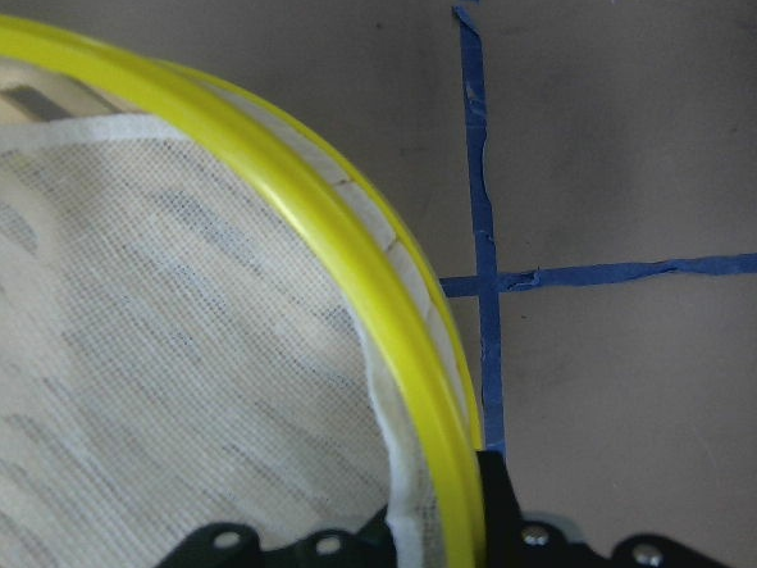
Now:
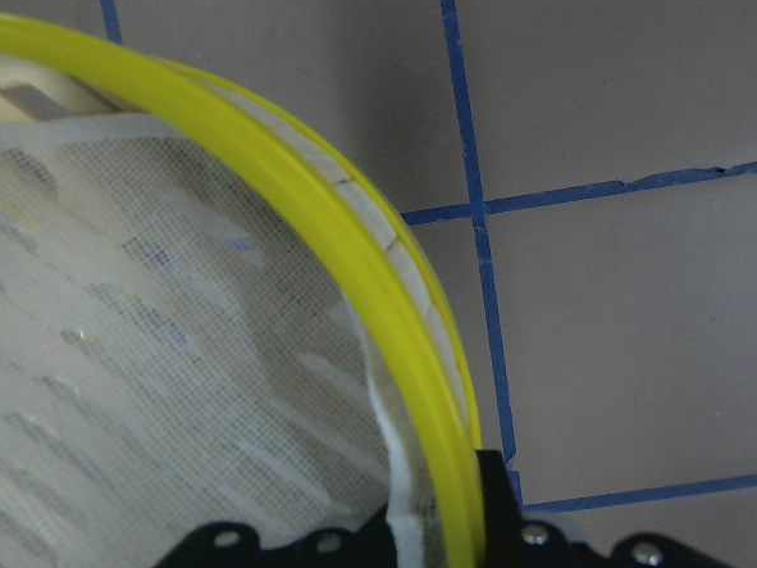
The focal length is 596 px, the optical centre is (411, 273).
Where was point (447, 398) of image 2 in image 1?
moved
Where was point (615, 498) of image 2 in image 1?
out of view
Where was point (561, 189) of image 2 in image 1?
out of view
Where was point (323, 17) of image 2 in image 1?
out of view
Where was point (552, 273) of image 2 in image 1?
out of view
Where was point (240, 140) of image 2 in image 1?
moved
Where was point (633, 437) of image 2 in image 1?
out of view
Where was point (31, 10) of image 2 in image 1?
out of view
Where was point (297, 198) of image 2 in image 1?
moved
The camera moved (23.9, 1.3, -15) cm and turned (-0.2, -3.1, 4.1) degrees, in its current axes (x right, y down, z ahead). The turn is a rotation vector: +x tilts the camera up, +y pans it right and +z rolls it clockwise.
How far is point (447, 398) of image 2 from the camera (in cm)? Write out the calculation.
In image 1: it moved, so can't triangulate
Estimated depth ≈ 11.1 cm
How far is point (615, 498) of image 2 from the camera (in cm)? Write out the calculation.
In image 1: out of view, so can't triangulate
Estimated depth ≈ 45.6 cm
